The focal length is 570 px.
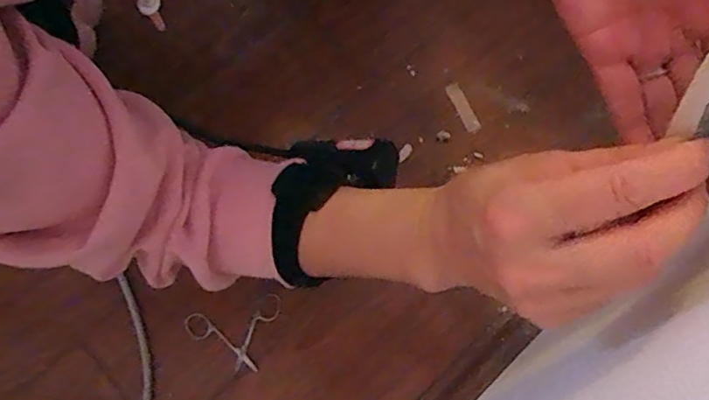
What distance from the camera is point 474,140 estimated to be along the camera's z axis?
58.3cm

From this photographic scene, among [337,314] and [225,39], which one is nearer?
[337,314]

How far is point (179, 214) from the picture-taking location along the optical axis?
32.8 cm

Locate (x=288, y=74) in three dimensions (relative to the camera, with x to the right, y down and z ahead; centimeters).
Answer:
(-6.9, -13.1, 60.0)

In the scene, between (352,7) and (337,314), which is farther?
(352,7)

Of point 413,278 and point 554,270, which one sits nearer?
point 554,270

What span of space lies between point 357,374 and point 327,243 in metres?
0.242

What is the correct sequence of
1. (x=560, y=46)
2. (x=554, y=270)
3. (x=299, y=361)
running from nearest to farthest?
(x=554, y=270), (x=299, y=361), (x=560, y=46)

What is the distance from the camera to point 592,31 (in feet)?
0.801

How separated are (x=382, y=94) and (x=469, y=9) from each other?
133mm

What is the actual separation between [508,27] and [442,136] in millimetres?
138

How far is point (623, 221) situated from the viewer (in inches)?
7.62

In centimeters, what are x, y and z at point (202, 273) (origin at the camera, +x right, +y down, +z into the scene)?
(-8.9, 4.3, 33.7)

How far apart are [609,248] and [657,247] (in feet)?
0.050

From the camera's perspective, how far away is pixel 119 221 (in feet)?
1.025

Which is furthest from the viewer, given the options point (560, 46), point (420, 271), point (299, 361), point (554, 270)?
point (560, 46)

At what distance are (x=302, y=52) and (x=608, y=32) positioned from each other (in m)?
0.415

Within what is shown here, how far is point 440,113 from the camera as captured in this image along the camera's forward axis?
1.943ft

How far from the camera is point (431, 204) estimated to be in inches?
11.12

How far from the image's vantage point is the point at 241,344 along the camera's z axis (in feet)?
1.713

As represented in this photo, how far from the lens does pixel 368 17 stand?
62.9cm

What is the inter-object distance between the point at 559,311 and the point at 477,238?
0.043 metres

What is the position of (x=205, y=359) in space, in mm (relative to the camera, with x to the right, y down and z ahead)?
(-135, 144, 518)
